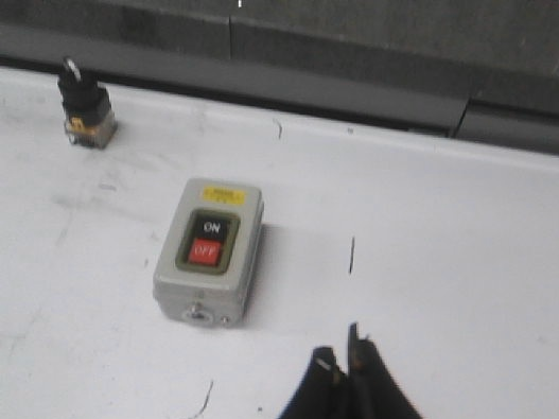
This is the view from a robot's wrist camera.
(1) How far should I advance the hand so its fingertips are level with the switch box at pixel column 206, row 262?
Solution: Approx. 0.211 m.
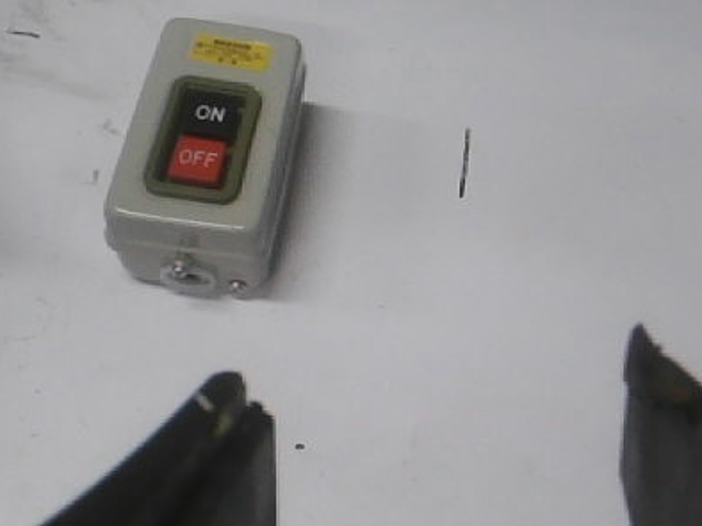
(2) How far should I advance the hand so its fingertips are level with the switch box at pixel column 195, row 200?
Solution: Approx. 0.188 m.
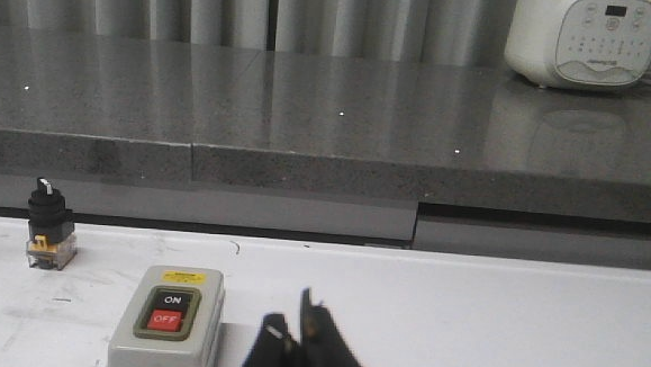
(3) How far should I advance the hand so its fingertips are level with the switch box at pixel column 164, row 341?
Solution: Approx. 0.177 m.
